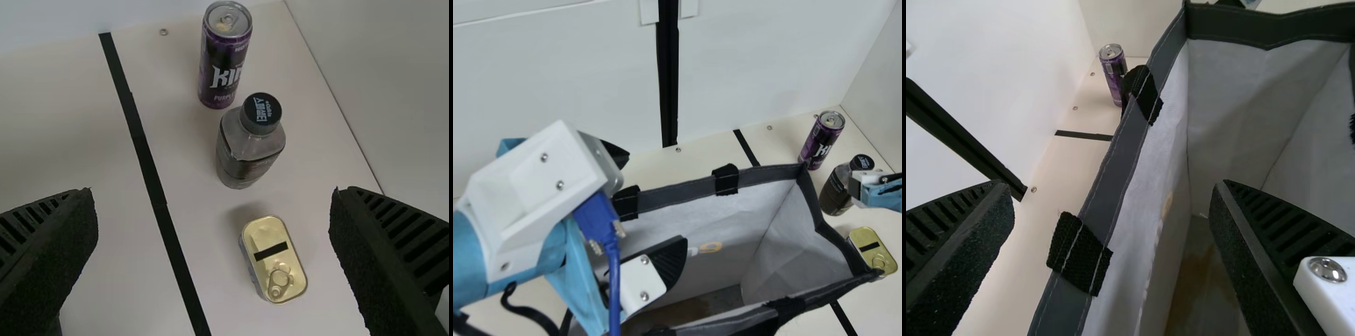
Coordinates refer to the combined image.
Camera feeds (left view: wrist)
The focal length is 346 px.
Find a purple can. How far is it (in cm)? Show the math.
Position in the image: (224, 53)
Edge pixels: (201, 53), (244, 56)
Size in pixels = √((244 − 201)² + (56 − 53)²) = 43 px
Real size ≈ 5.3 cm
Distance = focal length × real size / size in pixels = 346 × 5.3 / 43 = 42.6 cm
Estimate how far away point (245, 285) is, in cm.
43.6
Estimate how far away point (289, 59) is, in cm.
57.0
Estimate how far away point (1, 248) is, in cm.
7.7
